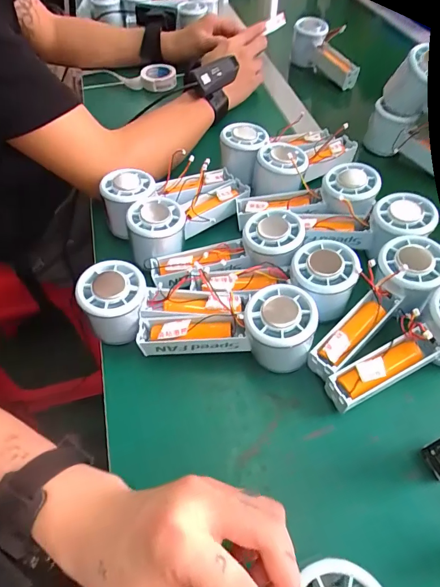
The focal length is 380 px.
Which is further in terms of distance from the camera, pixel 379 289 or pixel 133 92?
pixel 133 92

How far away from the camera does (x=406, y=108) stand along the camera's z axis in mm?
474

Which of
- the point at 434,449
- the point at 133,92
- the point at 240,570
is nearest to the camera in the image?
the point at 240,570

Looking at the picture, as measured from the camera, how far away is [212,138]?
0.57 metres

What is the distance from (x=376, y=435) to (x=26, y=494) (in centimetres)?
25.4

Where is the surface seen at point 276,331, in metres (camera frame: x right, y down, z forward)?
(0.044, 0.030, 0.295)

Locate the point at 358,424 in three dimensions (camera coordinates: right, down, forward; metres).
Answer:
(0.112, 0.106, 0.306)

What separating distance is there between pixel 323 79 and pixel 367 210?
15.86 inches

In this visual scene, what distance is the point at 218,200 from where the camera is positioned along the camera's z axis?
42.5cm

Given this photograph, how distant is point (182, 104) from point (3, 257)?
0.37 meters

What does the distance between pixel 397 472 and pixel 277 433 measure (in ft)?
0.30

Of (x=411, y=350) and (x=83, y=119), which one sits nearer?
(x=411, y=350)

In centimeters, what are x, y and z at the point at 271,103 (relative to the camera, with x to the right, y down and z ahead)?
(8.4, -31.4, 62.5)

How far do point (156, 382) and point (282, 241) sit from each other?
173 millimetres

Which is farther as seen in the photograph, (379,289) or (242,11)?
(242,11)

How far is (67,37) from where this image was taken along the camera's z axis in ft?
2.16

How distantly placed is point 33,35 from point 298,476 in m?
0.76

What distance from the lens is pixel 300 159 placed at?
41.9 cm

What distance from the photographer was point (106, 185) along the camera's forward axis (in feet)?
1.30

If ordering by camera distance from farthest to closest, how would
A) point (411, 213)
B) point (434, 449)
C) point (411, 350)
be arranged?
point (411, 213), point (411, 350), point (434, 449)

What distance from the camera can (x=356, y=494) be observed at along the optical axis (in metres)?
0.28

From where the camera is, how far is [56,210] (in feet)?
1.77

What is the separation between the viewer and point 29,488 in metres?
0.24
